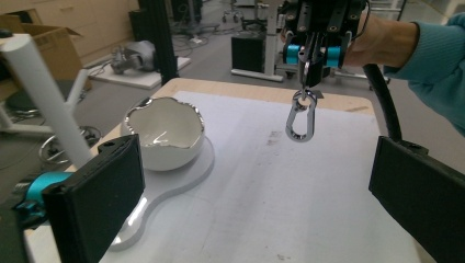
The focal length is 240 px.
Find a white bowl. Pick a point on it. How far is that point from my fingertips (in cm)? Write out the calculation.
Where the fingertips would meet: at (254, 144), depth ~ 11.2 cm
White bowl: at (165, 119), depth ~ 43.4 cm
Forward = object depth - fingertip depth = 43.4 - 11.2 = 32.2 cm
Right of the fingertips ~ -13.2 cm
Down from the fingertips ~ -2.6 cm
Total distance = sqrt(forward**2 + right**2 + down**2) = sqrt(32.2**2 + (-13.2)**2 + (-2.6)**2) = 34.9 cm
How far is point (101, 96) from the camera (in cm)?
195.3
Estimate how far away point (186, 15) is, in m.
3.56
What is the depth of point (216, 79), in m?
2.15
